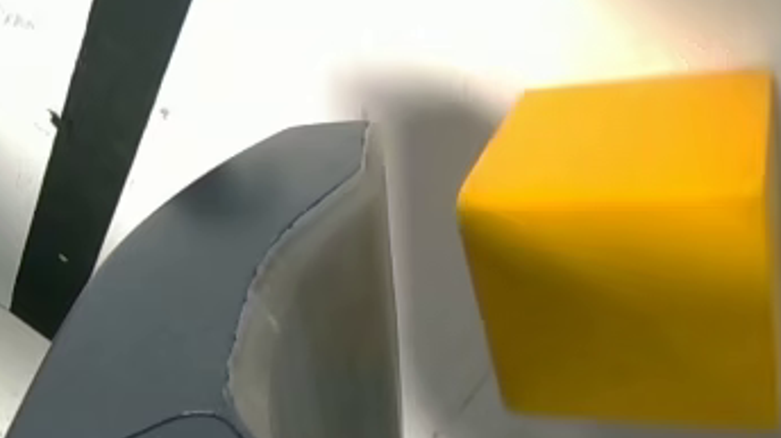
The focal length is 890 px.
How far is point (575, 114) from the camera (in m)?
0.139
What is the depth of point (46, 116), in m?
0.203
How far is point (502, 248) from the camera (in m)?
0.123
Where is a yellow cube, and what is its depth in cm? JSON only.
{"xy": [618, 209], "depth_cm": 11.4}
